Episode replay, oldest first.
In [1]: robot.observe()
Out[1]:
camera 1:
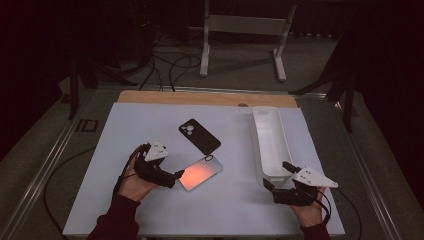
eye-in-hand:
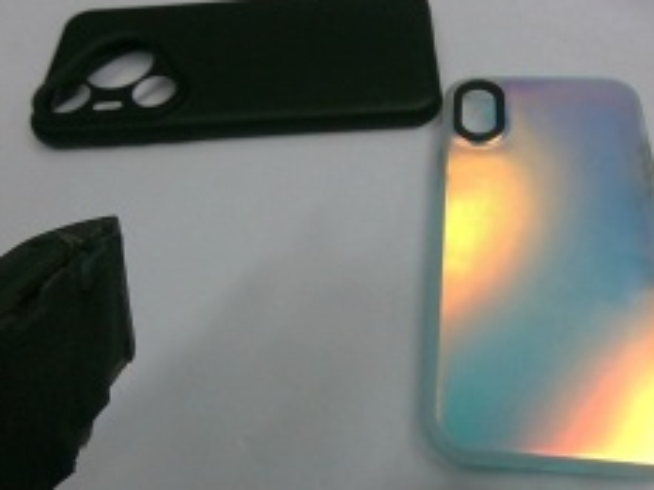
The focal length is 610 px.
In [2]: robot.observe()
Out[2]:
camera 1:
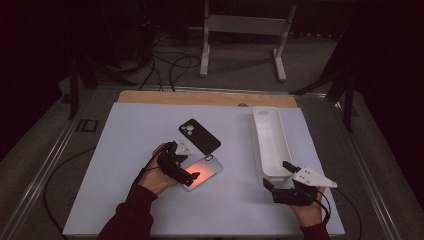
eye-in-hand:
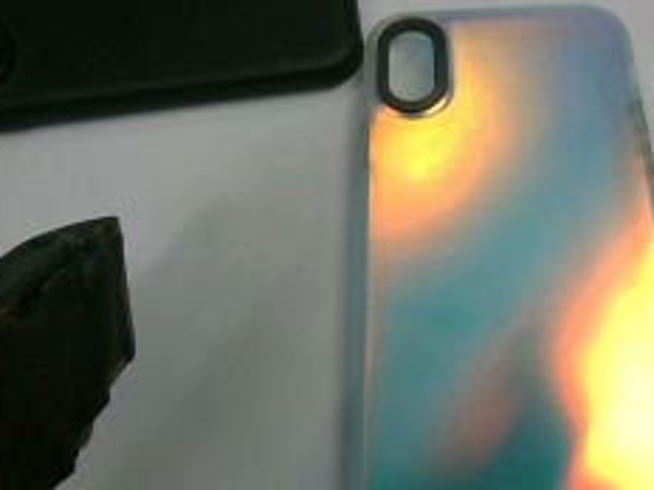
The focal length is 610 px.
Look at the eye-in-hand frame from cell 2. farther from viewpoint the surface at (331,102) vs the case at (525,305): surface at (331,102)
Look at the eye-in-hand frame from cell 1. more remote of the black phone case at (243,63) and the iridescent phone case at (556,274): black phone case
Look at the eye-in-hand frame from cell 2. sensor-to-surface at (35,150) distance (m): 0.18
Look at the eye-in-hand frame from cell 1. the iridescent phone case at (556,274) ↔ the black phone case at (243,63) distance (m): 0.15
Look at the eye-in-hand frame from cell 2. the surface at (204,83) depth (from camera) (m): 0.17
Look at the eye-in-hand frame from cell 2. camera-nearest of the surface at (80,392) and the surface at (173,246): surface at (80,392)
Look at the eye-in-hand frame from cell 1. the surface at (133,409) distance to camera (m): 0.19
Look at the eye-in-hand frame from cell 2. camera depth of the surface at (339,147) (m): 0.17
